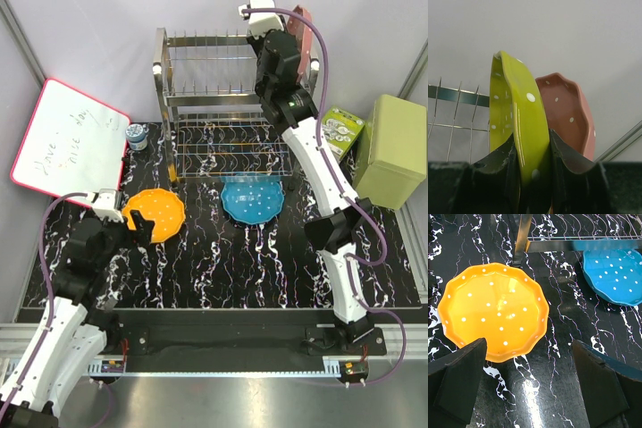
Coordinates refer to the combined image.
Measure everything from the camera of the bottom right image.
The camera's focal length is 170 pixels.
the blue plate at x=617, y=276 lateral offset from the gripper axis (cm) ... right by 21.5
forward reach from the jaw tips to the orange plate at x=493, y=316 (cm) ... 13.4
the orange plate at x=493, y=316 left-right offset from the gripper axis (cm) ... left by 7.0
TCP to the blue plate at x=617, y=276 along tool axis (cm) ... 28.5
